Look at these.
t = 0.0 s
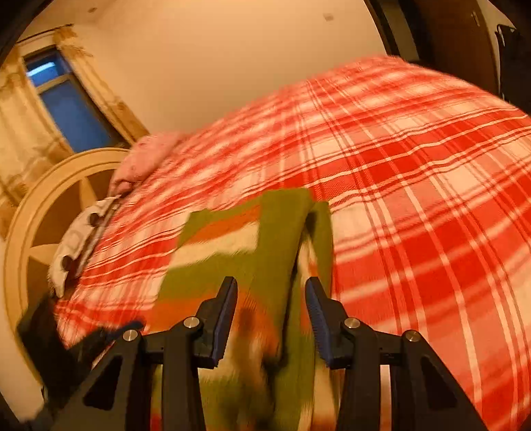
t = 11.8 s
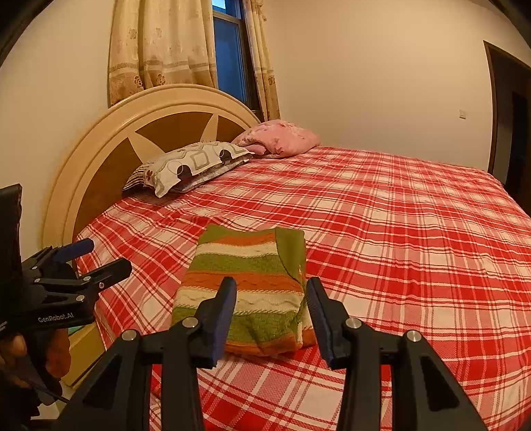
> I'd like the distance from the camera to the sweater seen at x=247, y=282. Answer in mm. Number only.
311
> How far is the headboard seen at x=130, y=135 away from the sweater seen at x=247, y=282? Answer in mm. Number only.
981
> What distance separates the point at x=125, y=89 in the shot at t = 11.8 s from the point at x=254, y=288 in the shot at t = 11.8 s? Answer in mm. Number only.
1120
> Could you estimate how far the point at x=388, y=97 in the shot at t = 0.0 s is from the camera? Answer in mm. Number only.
392
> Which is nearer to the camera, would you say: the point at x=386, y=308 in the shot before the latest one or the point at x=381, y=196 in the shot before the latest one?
point at x=386, y=308 in the shot before the latest one
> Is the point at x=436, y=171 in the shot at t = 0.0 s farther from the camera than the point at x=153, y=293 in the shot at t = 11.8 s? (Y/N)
N
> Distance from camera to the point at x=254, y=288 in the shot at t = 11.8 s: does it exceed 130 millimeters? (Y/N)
Y
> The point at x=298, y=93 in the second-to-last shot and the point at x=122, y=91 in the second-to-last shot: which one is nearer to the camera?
point at x=298, y=93 in the second-to-last shot
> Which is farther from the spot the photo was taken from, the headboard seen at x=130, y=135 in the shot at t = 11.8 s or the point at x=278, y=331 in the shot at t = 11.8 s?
headboard seen at x=130, y=135 in the shot at t = 11.8 s
